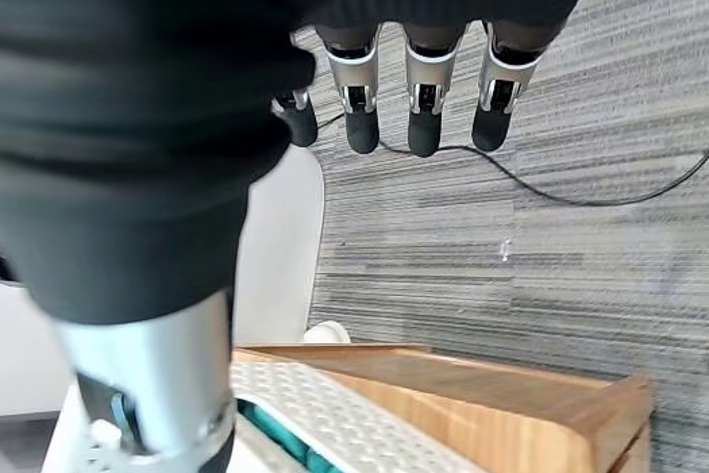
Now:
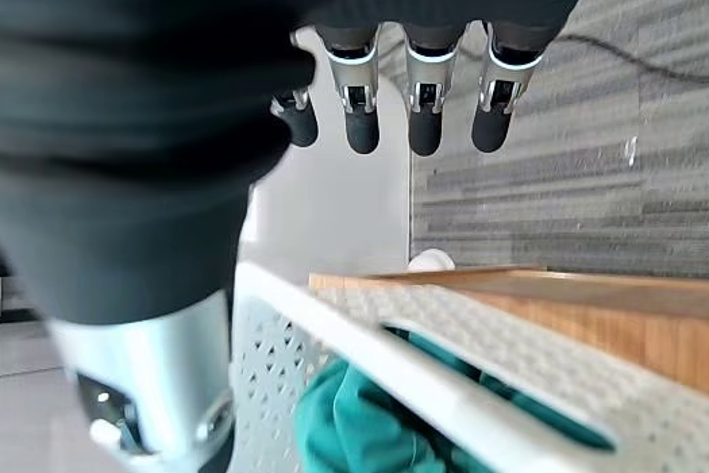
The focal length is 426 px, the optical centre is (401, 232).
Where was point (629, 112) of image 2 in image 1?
[506, 217]
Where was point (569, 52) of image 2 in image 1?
[464, 160]
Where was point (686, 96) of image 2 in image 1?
[547, 212]
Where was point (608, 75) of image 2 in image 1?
[492, 184]
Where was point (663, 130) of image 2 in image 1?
[529, 237]
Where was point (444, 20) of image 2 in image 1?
on the gripper
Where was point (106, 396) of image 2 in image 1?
on the gripper
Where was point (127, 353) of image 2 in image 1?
on the gripper
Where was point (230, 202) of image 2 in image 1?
on the gripper
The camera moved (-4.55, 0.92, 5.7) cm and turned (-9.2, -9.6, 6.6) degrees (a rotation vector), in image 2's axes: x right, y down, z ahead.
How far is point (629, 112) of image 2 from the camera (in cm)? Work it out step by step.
Same point in image 1: (506, 217)
Lens distortion: small
Corrected for the turn = (506, 217) rotated by (9.2, 9.6, -6.6) degrees = (582, 127)
Parallax in x = 582 - 629 = -47 px
Pixels from centre = 582 - 401 = 181 px
Depth = (focal length * move right - pixels from centre * move ahead) / parallax = (426 * (-4.55) - 181 * 5.7) / (-47) = (-1938.3 - 1031.7) / (-47) = -2970 / (-47) = 63.2 cm
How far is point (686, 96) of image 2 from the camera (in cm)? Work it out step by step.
Same point in image 1: (547, 212)
Lens distortion: small
Corrected for the turn = (547, 212) rotated by (9.2, 9.6, -6.6) degrees = (630, 115)
Parallax in x = 630 - 686 = -56 px
Pixels from centre = 630 - 401 = 229 px
Depth = (focal length * move right - pixels from centre * move ahead) / parallax = (426 * (-4.55) - 229 * 5.7) / (-56) = (-1938.3 - 1305.3) / (-56) = -3243.6 / (-56) = 57.9 cm
